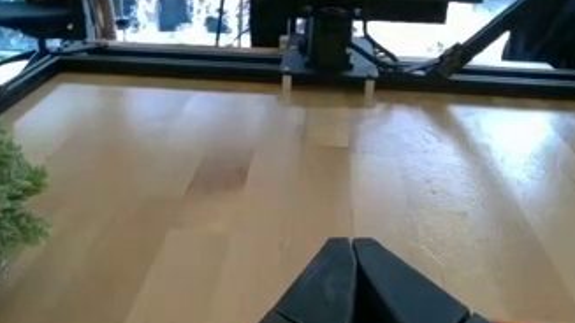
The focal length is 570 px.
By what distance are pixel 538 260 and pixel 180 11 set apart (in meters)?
2.738

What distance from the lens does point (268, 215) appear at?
1.484ft

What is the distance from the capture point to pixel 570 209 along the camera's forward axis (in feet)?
1.578

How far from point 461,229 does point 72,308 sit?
0.942 feet

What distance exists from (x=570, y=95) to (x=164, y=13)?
247.9cm

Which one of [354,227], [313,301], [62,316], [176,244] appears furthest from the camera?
[354,227]

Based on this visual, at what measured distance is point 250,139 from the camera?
23.03 inches

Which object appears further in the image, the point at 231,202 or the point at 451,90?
the point at 451,90

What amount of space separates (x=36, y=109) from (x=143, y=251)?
32.2 centimetres

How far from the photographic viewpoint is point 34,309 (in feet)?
1.117

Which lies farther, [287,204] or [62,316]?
[287,204]

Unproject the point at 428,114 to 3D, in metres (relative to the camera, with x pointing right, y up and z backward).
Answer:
(0.164, 0.054, -0.670)

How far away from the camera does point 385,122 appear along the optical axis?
64.7 centimetres

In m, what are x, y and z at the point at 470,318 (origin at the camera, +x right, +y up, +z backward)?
(0.023, -0.020, -0.073)

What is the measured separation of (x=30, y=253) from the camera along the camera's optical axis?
0.392 meters

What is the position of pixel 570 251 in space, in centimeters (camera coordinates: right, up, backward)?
(21.0, -6.7, -42.3)

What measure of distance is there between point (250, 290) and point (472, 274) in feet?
0.503

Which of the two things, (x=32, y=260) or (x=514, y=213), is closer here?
(x=32, y=260)

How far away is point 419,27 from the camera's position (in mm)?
1048

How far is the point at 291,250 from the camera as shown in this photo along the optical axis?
16.15 inches

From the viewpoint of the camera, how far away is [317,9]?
0.711 meters

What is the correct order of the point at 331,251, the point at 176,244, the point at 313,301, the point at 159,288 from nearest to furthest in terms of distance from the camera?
the point at 313,301, the point at 331,251, the point at 159,288, the point at 176,244

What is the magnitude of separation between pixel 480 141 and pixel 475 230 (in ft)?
0.614
